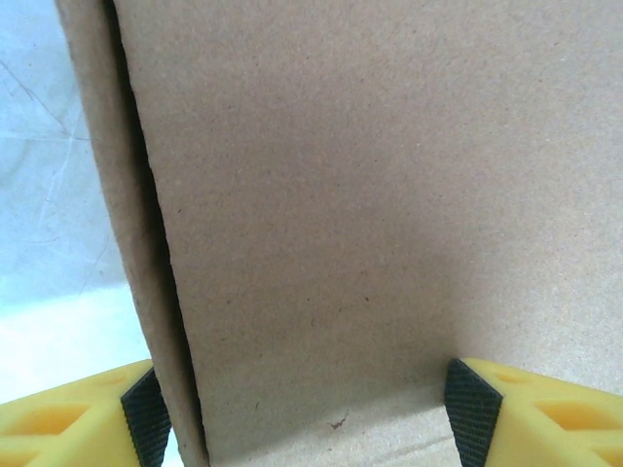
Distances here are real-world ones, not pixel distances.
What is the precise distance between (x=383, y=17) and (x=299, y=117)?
2.4cm

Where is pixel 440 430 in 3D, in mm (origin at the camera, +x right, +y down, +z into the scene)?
(36, 53, 102)

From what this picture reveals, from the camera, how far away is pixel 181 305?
0.248ft

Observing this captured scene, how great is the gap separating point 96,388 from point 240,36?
0.071 meters

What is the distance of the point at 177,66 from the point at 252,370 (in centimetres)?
6.2

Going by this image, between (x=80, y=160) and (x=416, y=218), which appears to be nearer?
(x=416, y=218)

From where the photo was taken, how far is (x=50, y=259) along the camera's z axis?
0.357 feet

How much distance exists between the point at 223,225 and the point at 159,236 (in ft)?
0.047

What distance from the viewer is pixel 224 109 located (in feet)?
0.222

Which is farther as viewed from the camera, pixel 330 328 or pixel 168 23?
pixel 330 328

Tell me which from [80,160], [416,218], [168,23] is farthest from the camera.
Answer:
[80,160]

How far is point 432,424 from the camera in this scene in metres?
0.101

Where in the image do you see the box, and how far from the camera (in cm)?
[370,195], 7.8 cm

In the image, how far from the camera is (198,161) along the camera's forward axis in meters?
0.069

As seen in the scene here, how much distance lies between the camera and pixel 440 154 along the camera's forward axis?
7.9 cm

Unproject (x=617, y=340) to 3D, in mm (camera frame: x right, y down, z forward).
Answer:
(89, 30, 108)

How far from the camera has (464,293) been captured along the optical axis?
90mm

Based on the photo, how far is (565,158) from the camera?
0.287 ft
